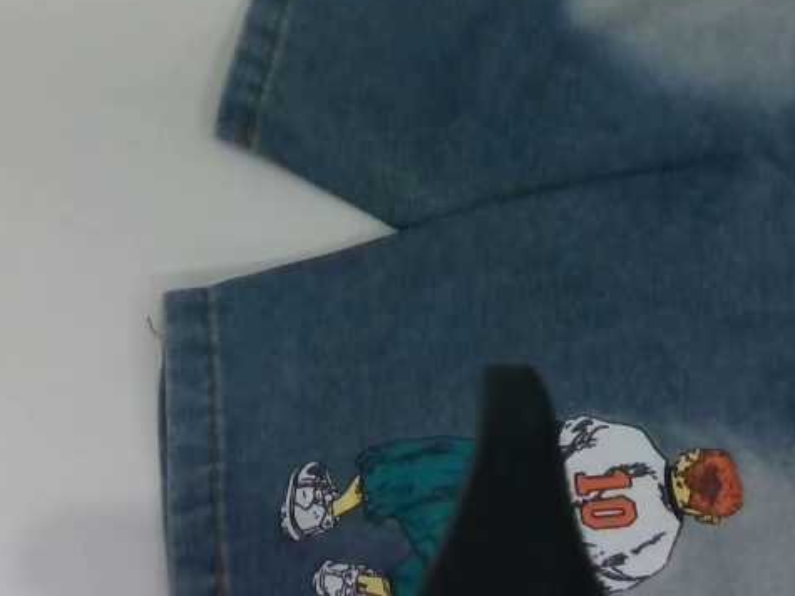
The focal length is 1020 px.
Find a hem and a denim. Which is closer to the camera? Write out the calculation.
Hem: pixel (191, 416), depth ~ 33.2 cm
Denim: pixel (596, 61), depth ~ 40.6 cm
Depths: 33.2 < 40.6
Answer: hem
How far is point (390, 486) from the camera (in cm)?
33.3
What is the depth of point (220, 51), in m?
0.392
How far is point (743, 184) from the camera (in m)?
0.389
